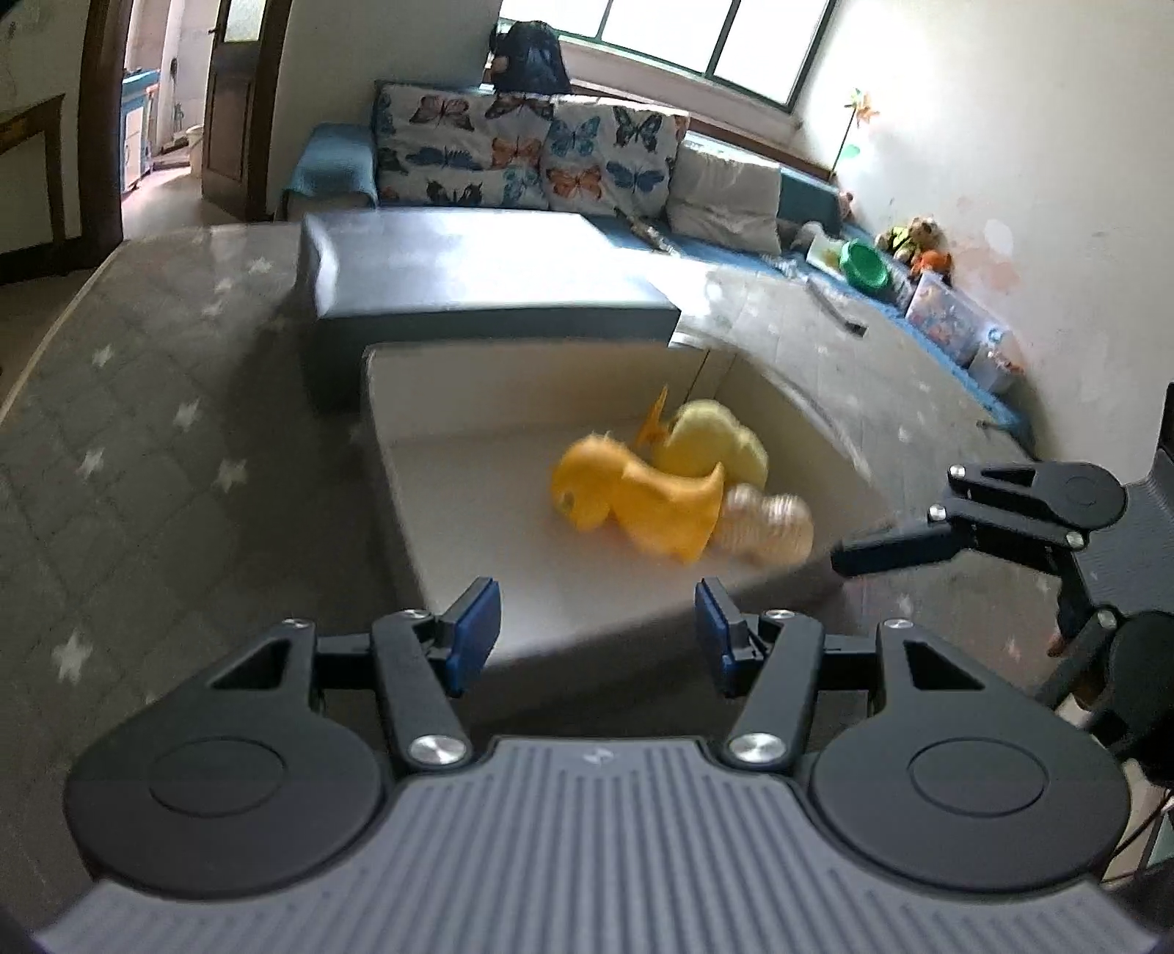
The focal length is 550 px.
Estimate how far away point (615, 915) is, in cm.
3.6
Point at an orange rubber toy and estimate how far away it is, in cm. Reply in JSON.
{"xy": [632, 500], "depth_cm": 30.3}
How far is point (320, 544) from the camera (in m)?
0.27
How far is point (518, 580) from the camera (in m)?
0.29
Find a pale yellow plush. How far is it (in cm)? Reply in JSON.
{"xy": [712, 448], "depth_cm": 34.6}
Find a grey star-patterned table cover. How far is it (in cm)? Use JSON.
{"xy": [147, 441], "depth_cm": 26.8}
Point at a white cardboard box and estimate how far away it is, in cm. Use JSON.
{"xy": [441, 397], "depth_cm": 32.4}
